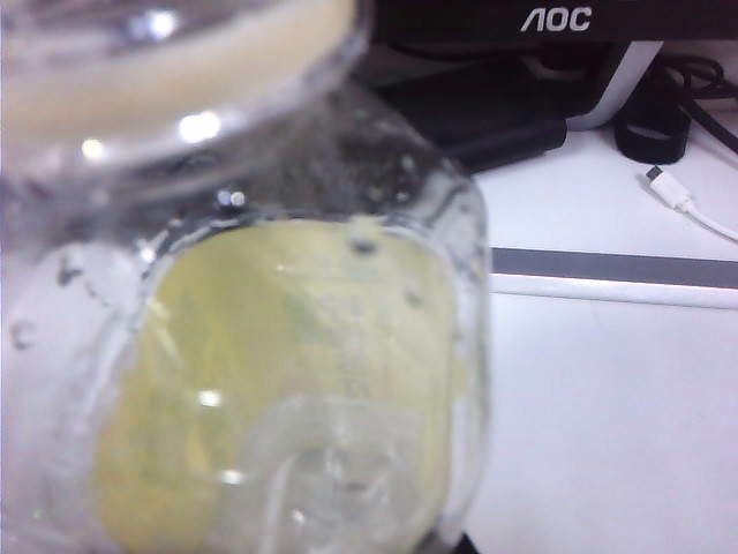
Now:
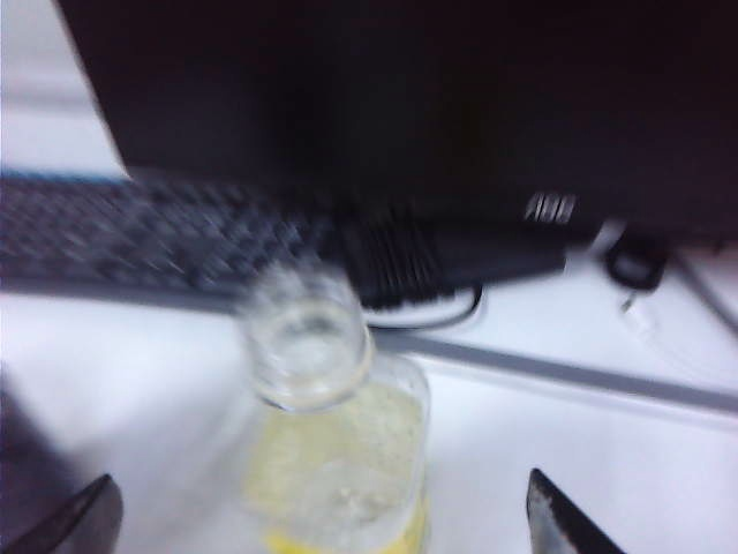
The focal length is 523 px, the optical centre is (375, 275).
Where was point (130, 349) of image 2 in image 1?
out of view
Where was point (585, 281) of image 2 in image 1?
[589, 155]
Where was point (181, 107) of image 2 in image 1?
out of view
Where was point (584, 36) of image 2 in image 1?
out of view
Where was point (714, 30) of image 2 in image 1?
out of view
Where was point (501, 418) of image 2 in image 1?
[508, 336]
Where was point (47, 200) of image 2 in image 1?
out of view
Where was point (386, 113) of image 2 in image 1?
out of view
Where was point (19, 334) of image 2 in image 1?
out of view
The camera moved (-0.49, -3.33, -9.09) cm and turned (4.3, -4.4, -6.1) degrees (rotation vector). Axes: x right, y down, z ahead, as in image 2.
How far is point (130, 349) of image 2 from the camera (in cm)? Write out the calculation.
Match in image 1: out of view, so can't triangulate
Depth ≈ 34.0 cm
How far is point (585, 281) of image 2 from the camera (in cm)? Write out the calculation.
Match in image 1: (589, 155)
Lens distortion: small
Corrected for the turn = (589, 155) rotated by (-4.3, 4.4, 6.1) degrees = (644, 218)
Disparity in y = 218 - 281 = -63 px
Pixels from centre = 218 - 275 = -57 px
Depth = (focal length * move down - pixels from centre * move ahead) / disparity = (523 * (-3.33) - (-57) * (-9.09)) / (-63) = (-1741.59 - 518.13) / (-63) = -2259.72 / (-63) = 35.9 cm
